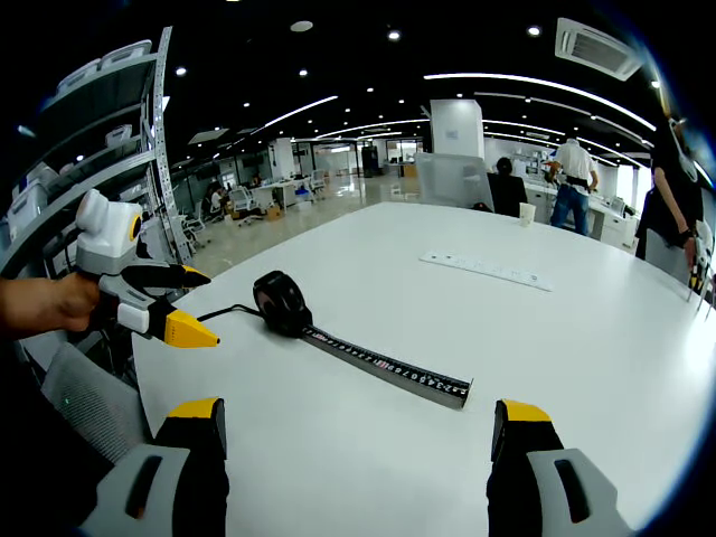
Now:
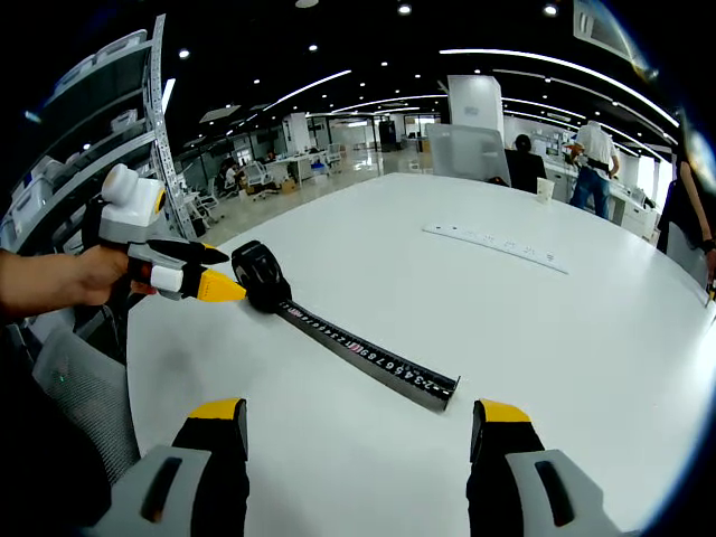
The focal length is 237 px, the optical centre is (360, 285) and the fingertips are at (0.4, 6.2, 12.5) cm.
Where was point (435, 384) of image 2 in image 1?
[453, 387]
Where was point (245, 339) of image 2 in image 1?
[269, 361]
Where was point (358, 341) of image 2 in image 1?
[384, 359]
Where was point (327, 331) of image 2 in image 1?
[353, 352]
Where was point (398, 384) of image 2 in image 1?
[423, 390]
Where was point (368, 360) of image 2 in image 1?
[396, 374]
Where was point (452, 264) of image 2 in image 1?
[450, 289]
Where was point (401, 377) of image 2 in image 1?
[425, 385]
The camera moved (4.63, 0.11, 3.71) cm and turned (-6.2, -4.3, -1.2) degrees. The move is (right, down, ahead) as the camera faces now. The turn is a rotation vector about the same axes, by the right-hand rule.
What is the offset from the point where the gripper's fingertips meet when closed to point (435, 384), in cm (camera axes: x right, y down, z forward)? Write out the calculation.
Match in image 1: (453, 387)
Lens distortion: too large to triangulate
Depth ~ 17.5 cm
Right of the camera ~ 6.1 cm
Down from the camera ~ 8.0 cm
Offset = (right, down, depth) - fingertips = (6.1, 8.0, 17.5) - (0.4, 6.2, 12.5) = (5.7, 1.8, 5.0) cm
If I closed now, would that point be between the fingertips? no
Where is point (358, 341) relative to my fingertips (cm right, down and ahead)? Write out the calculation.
Match in image 1: (384, 359)
Lens distortion: small
Corrected for the turn = (384, 359) rotated by (6.2, 4.3, 1.2) degrees = (400, 333)
Disparity in x = 400 - 358 = 42 px
Pixels from centre = 400 - 360 = 40 px
Depth = (focal length * move right - pixels from centre * move ahead) / disparity = (237 * 4.63 - 40 * 3.71) / 42 = (1097.31 - 148.4) / 42 = 948.91 / 42 = 22.6 cm
Right of the camera = (x - centre x) * depth / focal length = (358 - 360) * 22.6 / 237 = -0.2 cm
Down from the camera = (y - centre y) * depth / focal length = (341 - 285) * 22.6 / 237 = 5.3 cm
Offset = (right, down, depth) - fingertips = (-0.2, 5.3, 22.6) - (0.4, 6.2, 12.5) = (-0.6, -0.9, 10.1) cm
If I closed now, would that point be between the fingertips? no
